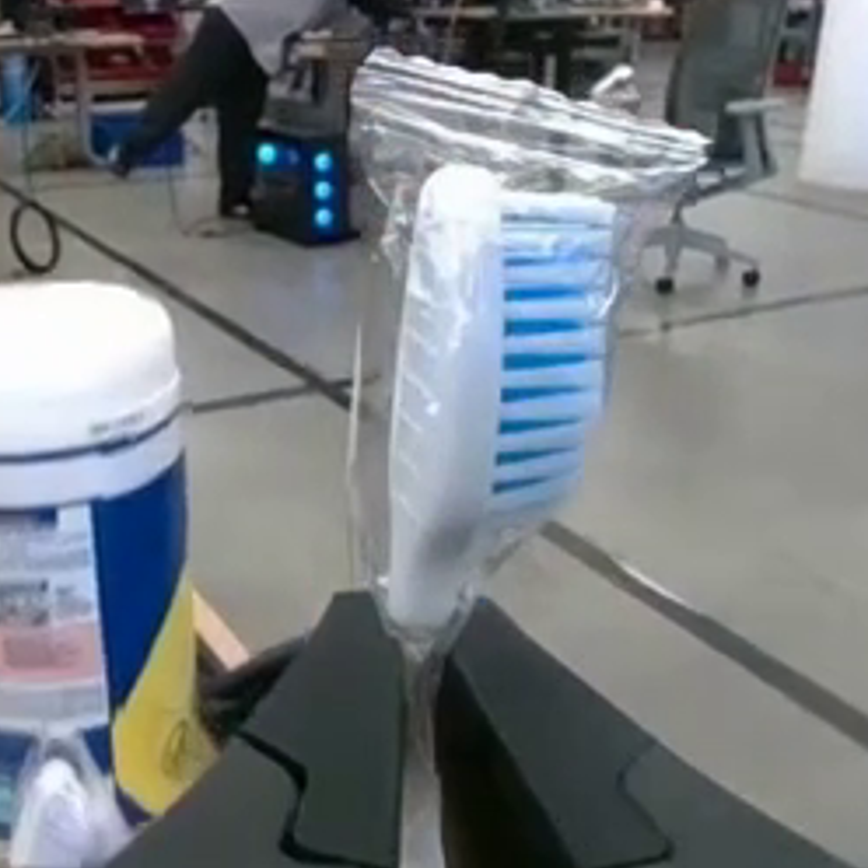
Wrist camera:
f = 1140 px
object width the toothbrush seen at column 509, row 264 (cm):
1.7
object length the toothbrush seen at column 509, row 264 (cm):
3.1
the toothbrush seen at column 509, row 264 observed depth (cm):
8.6
